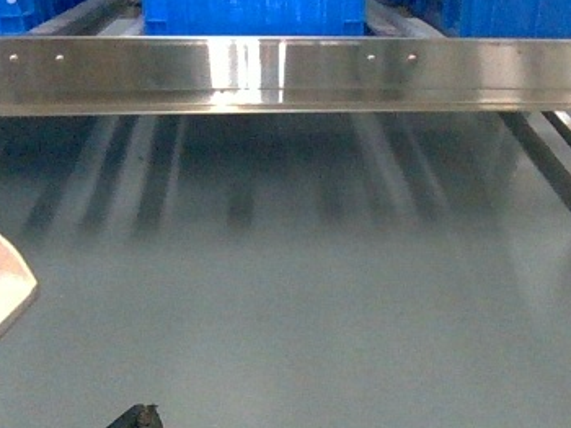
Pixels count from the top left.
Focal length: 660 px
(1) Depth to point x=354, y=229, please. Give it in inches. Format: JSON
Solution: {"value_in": 46.4}
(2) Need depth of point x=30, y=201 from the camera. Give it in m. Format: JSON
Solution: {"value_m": 1.266}
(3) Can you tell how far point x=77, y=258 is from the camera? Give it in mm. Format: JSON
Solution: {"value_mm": 1089}
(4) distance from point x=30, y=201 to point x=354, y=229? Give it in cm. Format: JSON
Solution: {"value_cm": 60.7}
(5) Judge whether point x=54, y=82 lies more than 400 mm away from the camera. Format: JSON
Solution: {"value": true}
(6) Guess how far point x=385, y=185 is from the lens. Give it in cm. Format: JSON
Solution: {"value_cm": 134.3}
